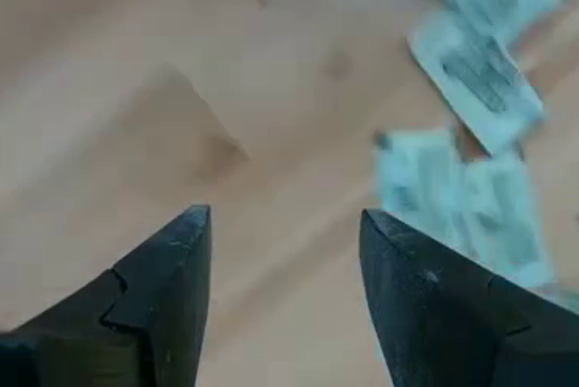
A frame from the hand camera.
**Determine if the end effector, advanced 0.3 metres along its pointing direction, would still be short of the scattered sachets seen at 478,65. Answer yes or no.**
no

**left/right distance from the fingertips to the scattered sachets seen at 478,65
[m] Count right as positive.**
0.084

